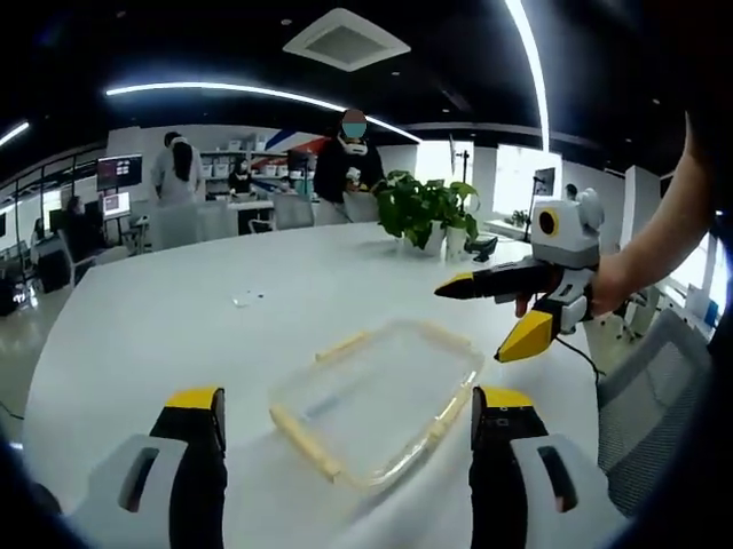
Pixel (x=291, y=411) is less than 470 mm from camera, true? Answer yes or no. yes
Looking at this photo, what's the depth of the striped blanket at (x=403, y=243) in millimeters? I'd need a view that shows the striped blanket, and this one doesn't.
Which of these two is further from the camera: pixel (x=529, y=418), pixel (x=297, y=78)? That would be pixel (x=297, y=78).
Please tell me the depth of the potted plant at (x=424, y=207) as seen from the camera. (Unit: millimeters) About 693 mm from the camera.
